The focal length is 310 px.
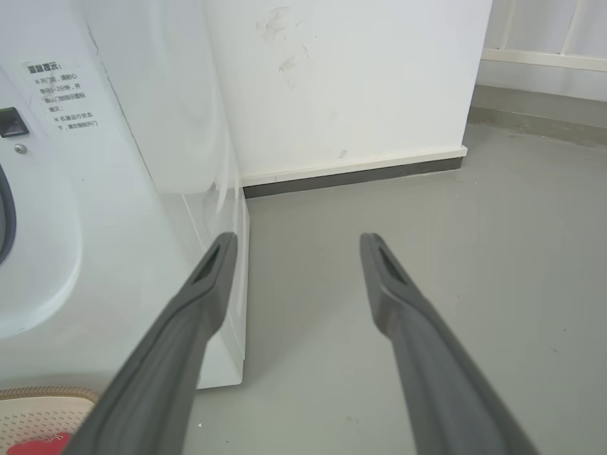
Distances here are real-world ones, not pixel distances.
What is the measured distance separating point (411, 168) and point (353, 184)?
18.2cm

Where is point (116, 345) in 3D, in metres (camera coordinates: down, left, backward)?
(0.156, 0.248, -0.404)

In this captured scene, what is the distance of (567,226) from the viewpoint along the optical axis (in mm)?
776

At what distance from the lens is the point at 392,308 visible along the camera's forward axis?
0.287 feet

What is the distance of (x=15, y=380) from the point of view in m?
0.437

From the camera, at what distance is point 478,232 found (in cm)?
78.4

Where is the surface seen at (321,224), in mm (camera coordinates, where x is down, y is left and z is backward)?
(-11, -48, -863)

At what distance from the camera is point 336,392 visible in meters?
0.522

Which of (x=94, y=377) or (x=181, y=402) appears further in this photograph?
(x=94, y=377)

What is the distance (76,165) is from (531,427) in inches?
26.00

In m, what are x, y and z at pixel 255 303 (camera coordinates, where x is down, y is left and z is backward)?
(0.164, 0.104, -0.675)

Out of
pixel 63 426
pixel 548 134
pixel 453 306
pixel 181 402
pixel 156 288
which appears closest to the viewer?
pixel 181 402

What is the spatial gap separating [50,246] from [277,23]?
66.6 cm

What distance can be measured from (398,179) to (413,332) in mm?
971

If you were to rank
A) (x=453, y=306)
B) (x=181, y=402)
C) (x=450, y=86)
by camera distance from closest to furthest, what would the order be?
(x=181, y=402)
(x=453, y=306)
(x=450, y=86)

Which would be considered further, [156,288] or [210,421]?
[210,421]

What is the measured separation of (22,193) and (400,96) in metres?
0.835

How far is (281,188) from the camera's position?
38.78 inches

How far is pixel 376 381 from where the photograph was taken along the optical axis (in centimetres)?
53.2

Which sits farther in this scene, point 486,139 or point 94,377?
point 486,139

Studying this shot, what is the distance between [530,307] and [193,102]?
28.01 inches

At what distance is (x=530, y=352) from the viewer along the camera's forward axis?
0.548 m

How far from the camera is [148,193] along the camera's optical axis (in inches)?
10.55
